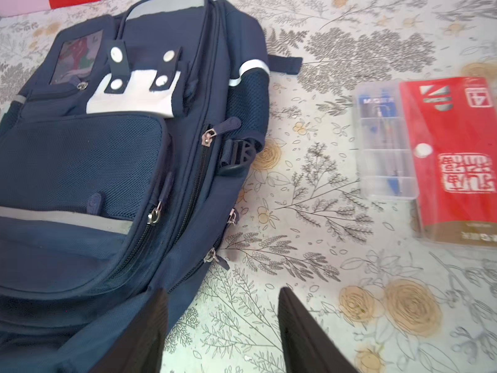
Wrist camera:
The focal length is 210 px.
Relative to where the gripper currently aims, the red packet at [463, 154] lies 22.6 cm to the right and 2.1 cm up.
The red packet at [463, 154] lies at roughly 19.4 cm from the camera.
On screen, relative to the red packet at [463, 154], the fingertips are lower.
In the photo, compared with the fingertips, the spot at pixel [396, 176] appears higher.
